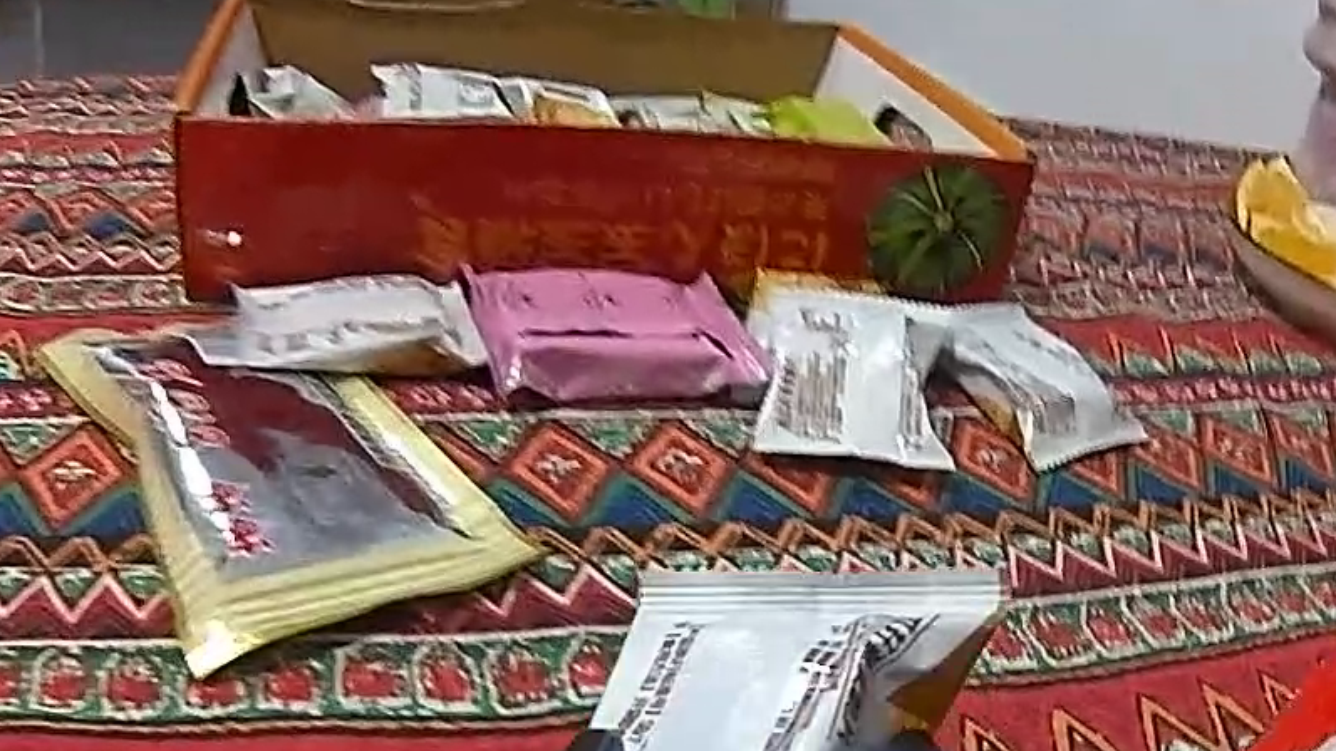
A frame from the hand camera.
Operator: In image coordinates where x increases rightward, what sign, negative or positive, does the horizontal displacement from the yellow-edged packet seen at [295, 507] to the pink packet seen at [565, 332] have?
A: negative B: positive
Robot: B
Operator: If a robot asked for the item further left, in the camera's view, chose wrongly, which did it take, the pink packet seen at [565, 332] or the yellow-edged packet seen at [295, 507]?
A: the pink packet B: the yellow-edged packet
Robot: A
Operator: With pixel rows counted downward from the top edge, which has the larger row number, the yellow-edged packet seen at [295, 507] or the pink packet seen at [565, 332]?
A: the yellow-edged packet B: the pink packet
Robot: A
